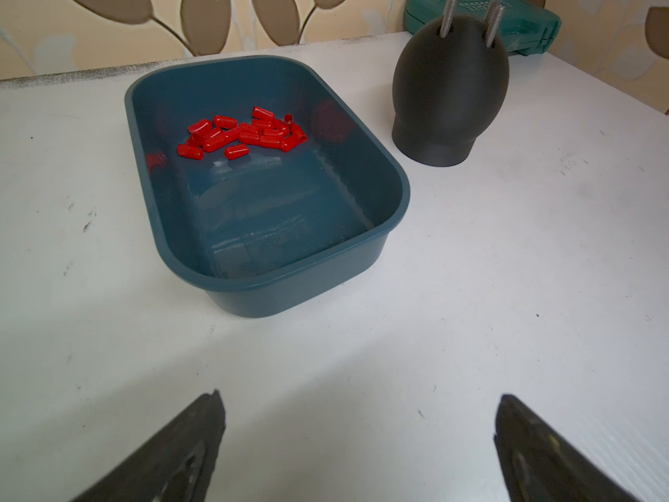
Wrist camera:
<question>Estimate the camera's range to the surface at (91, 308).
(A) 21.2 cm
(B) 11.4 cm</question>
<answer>A</answer>
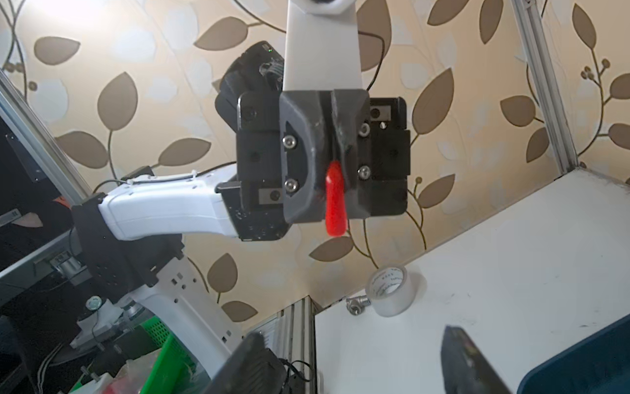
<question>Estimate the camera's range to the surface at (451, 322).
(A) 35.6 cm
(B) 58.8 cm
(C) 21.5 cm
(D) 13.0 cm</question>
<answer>B</answer>
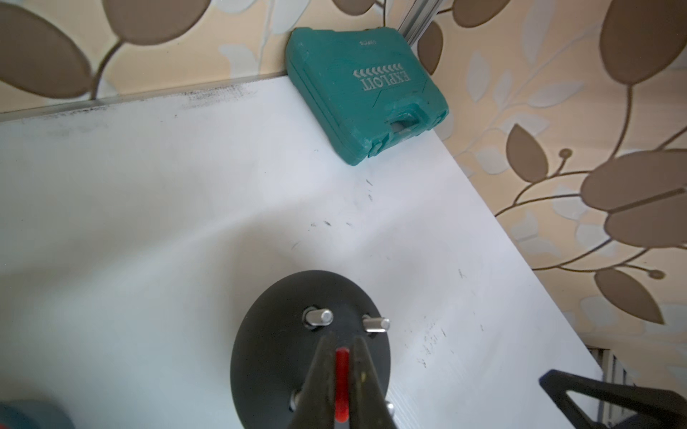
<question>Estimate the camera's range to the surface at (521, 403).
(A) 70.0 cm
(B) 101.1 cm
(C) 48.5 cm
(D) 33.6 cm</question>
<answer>D</answer>
